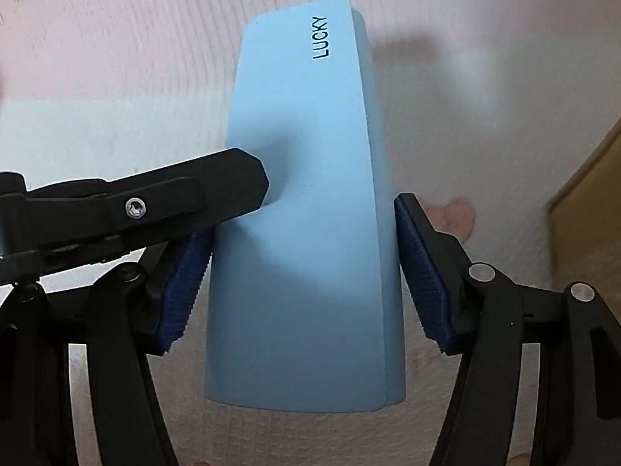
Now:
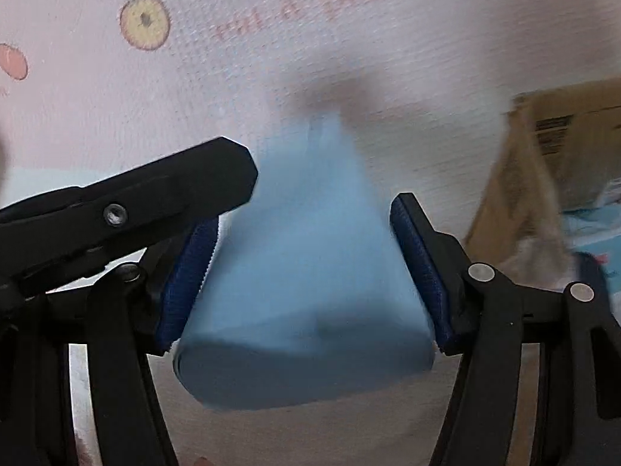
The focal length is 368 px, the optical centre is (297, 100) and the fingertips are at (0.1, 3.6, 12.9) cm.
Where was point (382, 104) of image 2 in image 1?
[448, 27]
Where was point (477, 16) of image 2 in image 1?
out of view
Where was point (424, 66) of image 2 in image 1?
out of view
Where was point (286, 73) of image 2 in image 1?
out of view
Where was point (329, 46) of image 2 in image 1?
out of view
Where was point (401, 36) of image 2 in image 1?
out of view
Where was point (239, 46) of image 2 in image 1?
out of view
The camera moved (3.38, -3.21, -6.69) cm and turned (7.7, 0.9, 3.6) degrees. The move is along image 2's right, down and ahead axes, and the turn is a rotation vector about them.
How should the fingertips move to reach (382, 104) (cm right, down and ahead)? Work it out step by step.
Same point in image 1: (448, 27)
Lens distortion: too large to triangulate
Depth ≈ 35.3 cm
Right of the camera ≈ 8.3 cm
Down from the camera ≈ 0.3 cm
Offset = (right, down, depth) − fingertips = (8.3, 0.3, 35.3) − (0.1, 3.6, 12.9) = (8.2, -3.3, 22.4) cm
Would the fingertips close on that exact spot? no
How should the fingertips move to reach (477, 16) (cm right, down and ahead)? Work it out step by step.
Same point in image 1: out of view, so can't triangulate
Depth ≈ 29.6 cm
Right of the camera ≈ 16.2 cm
Down from the camera ≈ -7.6 cm
Offset = (right, down, depth) − fingertips = (16.2, -7.6, 29.6) − (0.1, 3.6, 12.9) = (16.1, -11.2, 16.7) cm
Would the fingertips close on that exact spot? no
